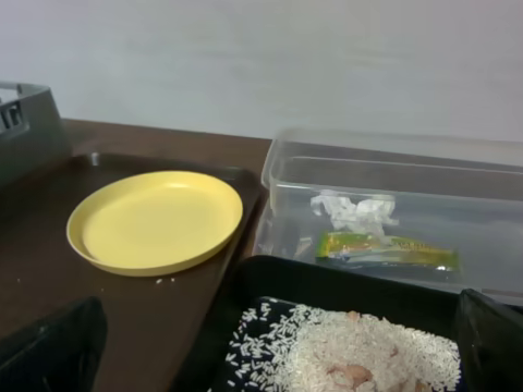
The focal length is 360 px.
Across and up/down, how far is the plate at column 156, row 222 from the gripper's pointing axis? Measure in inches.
5.2 inches left; 4.9 inches down
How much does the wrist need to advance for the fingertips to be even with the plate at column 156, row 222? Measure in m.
0.278 metres
